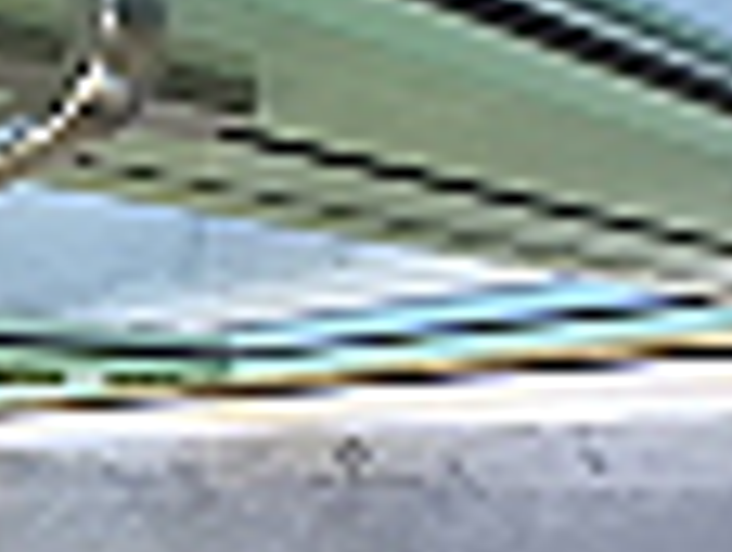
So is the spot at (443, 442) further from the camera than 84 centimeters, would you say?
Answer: Yep
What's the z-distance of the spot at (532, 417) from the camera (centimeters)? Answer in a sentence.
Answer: The spot at (532, 417) lies at roughly 142 centimeters from the camera.
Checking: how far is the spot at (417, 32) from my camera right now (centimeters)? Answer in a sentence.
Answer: From where the picture was taken, the spot at (417, 32) is about 40 centimeters away.
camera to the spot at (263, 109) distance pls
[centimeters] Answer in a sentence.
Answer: Looking through the camera, the spot at (263, 109) is about 44 centimeters away.
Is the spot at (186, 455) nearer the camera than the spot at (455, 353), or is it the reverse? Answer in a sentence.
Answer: Of the two, the spot at (186, 455) and the spot at (455, 353), the one nearest the camera is the spot at (455, 353).
